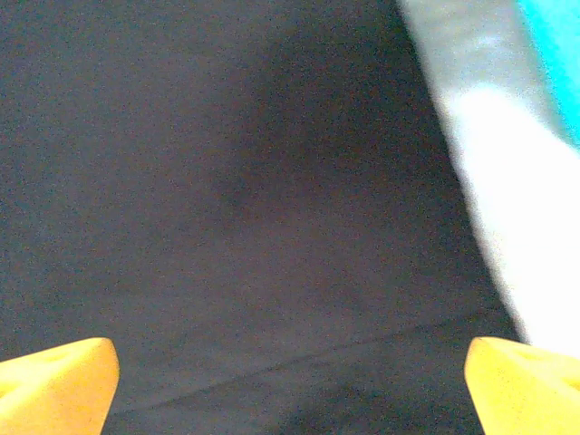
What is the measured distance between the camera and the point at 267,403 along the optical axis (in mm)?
191

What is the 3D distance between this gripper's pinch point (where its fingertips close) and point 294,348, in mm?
100

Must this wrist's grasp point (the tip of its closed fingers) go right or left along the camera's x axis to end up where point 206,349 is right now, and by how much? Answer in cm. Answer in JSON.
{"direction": "left", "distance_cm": 5.0}

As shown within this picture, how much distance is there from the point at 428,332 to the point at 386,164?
0.083 m

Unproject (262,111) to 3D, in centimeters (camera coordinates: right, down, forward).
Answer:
(-1.6, -6.4, 20.7)

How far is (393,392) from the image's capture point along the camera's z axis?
16.8 cm

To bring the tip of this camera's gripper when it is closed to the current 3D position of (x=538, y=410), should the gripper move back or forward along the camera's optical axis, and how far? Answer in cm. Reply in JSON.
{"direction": "back", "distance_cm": 2.5}

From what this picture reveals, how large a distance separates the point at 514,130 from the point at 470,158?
0.070 ft

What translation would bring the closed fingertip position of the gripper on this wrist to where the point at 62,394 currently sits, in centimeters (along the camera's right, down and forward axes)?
(-4.8, 0.0, -2.1)

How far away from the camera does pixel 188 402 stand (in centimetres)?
20.9

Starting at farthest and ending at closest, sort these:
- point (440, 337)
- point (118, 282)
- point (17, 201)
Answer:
point (17, 201) → point (118, 282) → point (440, 337)

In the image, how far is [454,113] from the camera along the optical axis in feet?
0.552

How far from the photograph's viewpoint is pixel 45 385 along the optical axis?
0.223 feet

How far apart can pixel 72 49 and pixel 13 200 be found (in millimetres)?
130

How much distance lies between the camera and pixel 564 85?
14.5 centimetres

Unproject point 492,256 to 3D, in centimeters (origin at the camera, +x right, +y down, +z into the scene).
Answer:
(9.0, 1.6, 15.8)

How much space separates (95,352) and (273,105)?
0.523 feet

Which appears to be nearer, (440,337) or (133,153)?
(440,337)

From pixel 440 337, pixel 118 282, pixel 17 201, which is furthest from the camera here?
pixel 17 201

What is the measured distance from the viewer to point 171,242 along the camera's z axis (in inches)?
8.78

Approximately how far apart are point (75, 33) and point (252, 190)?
0.205m

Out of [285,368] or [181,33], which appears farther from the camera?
[181,33]

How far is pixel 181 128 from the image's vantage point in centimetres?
22.8

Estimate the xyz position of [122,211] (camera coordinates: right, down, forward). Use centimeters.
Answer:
(-11.3, -0.7, 24.0)

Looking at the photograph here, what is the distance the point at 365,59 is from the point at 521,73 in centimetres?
7.3

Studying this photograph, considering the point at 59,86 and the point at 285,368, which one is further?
the point at 59,86

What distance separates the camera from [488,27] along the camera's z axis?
16.6 centimetres
